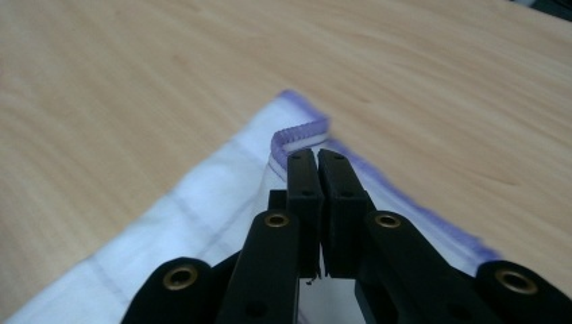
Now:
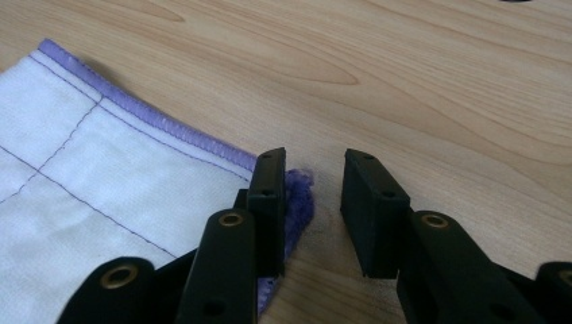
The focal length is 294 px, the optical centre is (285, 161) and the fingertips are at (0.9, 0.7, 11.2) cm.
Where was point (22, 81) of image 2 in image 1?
[268, 115]
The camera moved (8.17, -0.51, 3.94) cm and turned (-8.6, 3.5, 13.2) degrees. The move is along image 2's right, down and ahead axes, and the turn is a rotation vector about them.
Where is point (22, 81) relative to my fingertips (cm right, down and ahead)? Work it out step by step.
Same point in image 1: (268, 115)
Lens distortion: small
Without the rotation = (268, 115) rotated by (8.6, -3.5, -13.2) degrees = (233, 76)
Disparity in x = 233 - 22 = 211 px
Pixels from centre = 233 - 285 = -52 px
Depth = (focal length * move right - pixels from centre * move ahead) / disparity = (294 * 8.17 - (-52) * 3.94) / 211 = (2401.98 - (-204.88)) / 211 = 2606.86 / 211 = 12.4 cm
Right of the camera = (x - centre x) * depth / focal length = (22 - 285) * 12.4 / 294 = -11.1 cm
Down from the camera = (y - centre y) * depth / focal length = (81 - 161) * 12.4 / 294 = -3.4 cm
Offset = (right, down, depth) - fingertips = (-11.1, -3.4, 12.4) - (0.9, 0.7, 11.2) = (-12.0, -4.1, 1.2) cm
Would the fingertips close on that exact spot? no
